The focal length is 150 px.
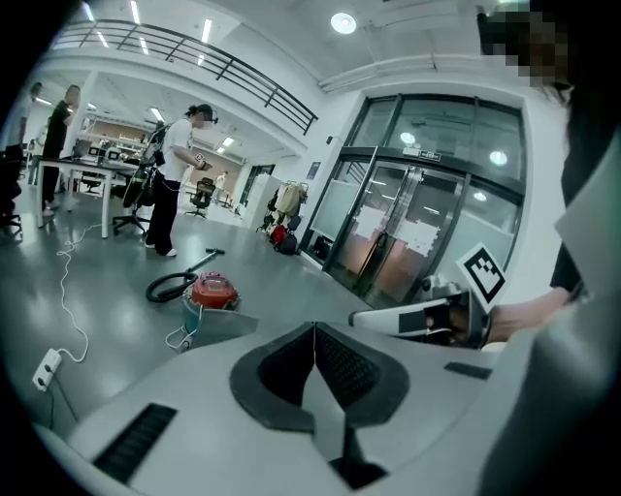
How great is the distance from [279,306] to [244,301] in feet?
1.21

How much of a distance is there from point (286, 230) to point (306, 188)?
40.32 inches

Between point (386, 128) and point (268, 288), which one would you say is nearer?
point (268, 288)

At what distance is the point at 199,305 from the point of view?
0.57 m

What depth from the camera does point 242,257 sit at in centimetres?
208.5

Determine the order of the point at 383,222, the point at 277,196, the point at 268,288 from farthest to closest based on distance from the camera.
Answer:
the point at 277,196, the point at 383,222, the point at 268,288

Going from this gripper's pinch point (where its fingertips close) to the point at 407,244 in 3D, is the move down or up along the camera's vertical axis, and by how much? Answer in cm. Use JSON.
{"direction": "up", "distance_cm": 11.9}

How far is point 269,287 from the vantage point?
1.69m

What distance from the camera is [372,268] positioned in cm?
237.5

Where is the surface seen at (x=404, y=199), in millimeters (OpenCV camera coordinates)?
(1478, -818, 2110)

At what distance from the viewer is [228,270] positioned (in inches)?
63.18

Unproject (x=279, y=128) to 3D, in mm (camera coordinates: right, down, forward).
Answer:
(-816, -2925, 2907)

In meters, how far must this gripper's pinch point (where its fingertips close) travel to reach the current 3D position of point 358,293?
2.60

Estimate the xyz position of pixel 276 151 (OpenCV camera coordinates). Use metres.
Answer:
(-1.215, -3.151, 4.144)

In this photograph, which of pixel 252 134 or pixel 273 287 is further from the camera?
pixel 252 134

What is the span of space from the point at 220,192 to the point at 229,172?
1570mm

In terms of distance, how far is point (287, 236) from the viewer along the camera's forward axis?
3018 mm

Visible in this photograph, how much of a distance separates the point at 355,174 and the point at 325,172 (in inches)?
26.93

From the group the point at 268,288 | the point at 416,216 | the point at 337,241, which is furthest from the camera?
the point at 337,241

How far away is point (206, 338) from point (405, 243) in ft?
8.16

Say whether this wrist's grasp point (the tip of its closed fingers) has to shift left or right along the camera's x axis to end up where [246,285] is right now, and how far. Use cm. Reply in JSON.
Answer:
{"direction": "left", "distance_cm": 75.2}

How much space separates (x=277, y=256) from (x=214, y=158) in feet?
23.76

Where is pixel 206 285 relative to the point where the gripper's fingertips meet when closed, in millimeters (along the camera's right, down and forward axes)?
(-552, 132, 524)

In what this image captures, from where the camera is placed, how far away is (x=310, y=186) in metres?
3.23

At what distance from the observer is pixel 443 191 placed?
1.69 m

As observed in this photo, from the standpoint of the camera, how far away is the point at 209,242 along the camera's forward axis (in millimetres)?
2006

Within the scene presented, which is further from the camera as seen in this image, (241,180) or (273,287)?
(241,180)
